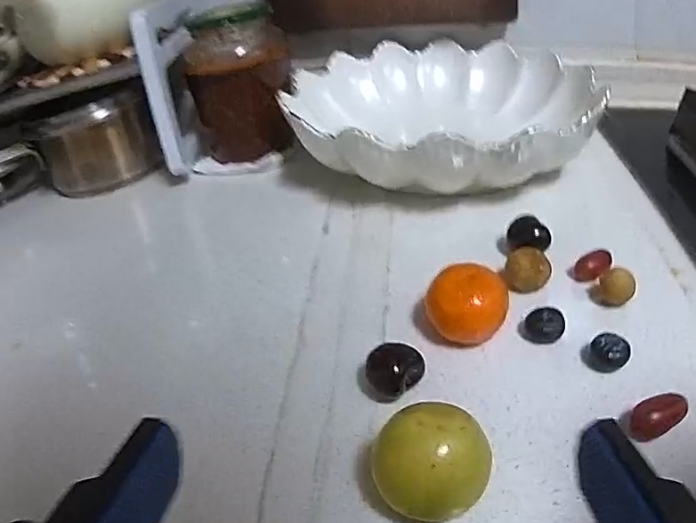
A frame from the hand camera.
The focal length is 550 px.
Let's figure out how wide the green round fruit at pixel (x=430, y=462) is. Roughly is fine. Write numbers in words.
five centimetres

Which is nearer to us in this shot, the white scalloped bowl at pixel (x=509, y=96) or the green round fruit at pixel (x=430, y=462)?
the green round fruit

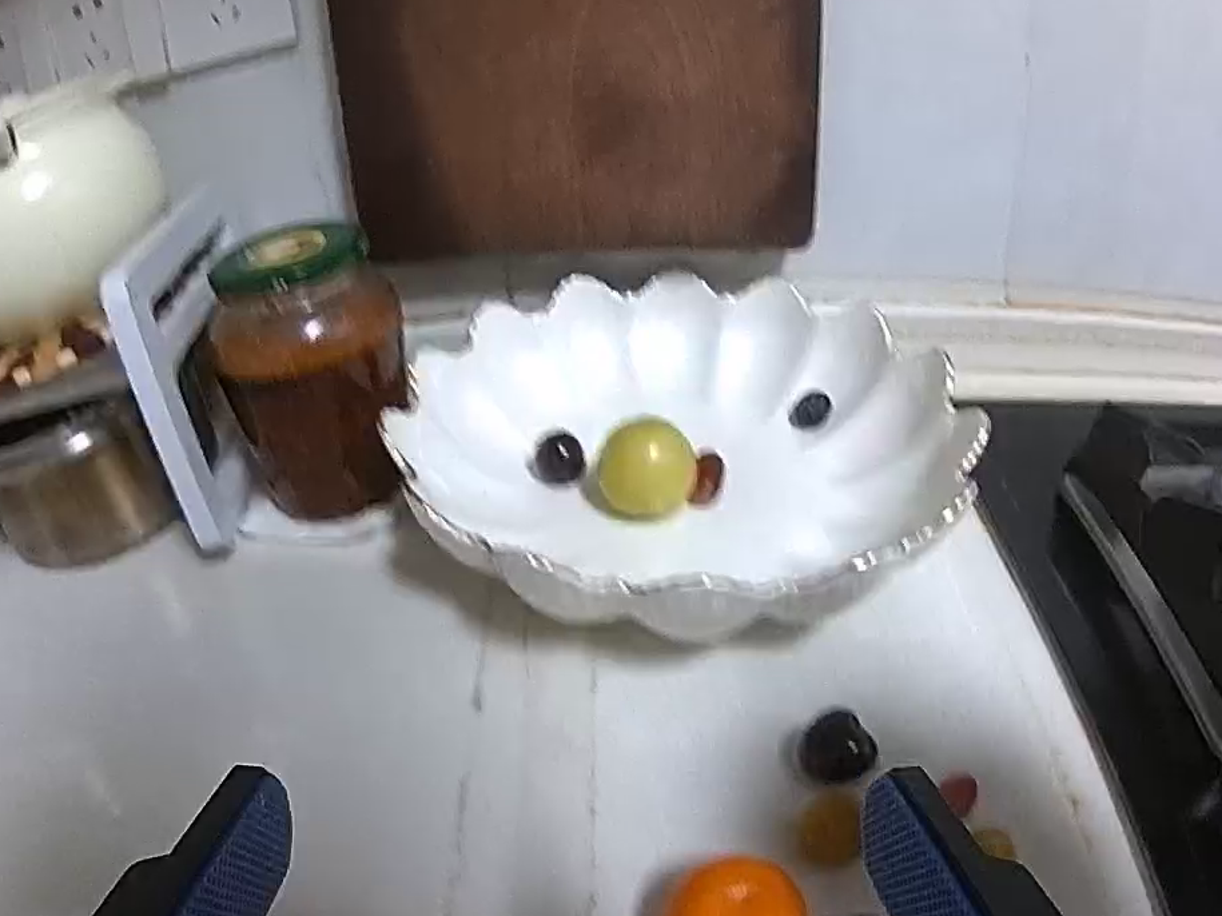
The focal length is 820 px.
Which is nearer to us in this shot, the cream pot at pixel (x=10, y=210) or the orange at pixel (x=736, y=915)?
the orange

